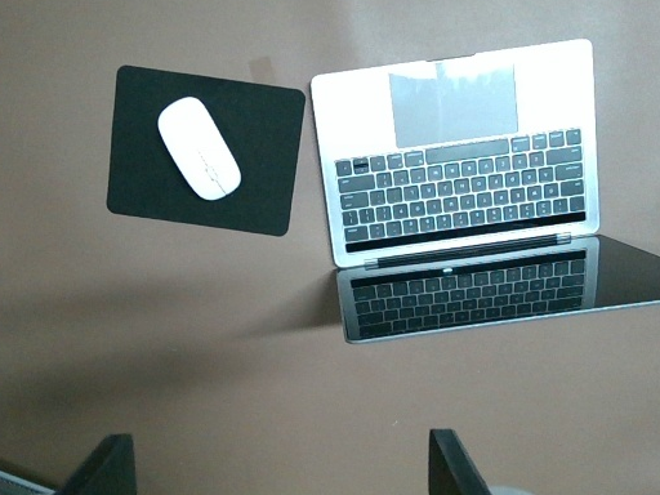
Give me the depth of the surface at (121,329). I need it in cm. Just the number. 57.8
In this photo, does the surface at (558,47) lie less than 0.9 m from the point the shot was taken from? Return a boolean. True
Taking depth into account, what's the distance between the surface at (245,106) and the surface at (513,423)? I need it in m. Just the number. 0.488
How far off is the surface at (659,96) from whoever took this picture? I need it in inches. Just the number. 21.8
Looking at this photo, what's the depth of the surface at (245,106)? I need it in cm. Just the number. 54.4
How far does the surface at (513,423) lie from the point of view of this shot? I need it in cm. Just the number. 60.7
